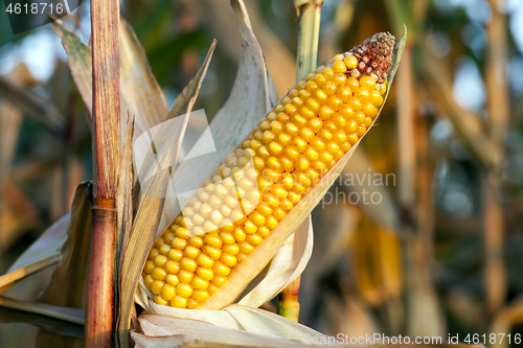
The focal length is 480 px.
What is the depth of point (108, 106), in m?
0.217
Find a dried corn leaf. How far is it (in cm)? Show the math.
Position in the image: (240, 316)
Edges: (141, 322), (323, 334)
Size in pixels = √((323 − 141)² + (334 − 322)²) = 182 px
Physical size ≈ 8.6 cm
Distance from the camera = focal length × physical size ÷ size in pixels = 480 × 8.6 ÷ 182 = 22.7 cm
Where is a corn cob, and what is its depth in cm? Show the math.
Position in the image: (268, 175)
Edges: (155, 300), (393, 39)
Size in pixels = √((393 − 155)² + (300 − 39)²) = 353 px
Physical size ≈ 17.5 cm
Distance from the camera = focal length × physical size ÷ size in pixels = 480 × 17.5 ÷ 353 = 23.8 cm
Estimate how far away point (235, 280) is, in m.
0.243
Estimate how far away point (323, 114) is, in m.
0.239
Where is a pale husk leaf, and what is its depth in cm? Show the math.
Position in the image: (155, 200)
Edges: (121, 344), (213, 43)
Size in pixels = √((213 − 121)² + (344 − 43)²) = 315 px
Physical size ≈ 14.5 cm
Distance from the camera = focal length × physical size ÷ size in pixels = 480 × 14.5 ÷ 315 = 22.1 cm
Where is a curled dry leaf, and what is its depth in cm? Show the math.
Position in the image: (131, 77)
Edges: (53, 22), (164, 117)
Size in pixels = √((164 − 53)² + (117 − 22)²) = 146 px
Physical size ≈ 8.6 cm
Distance from the camera = focal length × physical size ÷ size in pixels = 480 × 8.6 ÷ 146 = 28.3 cm
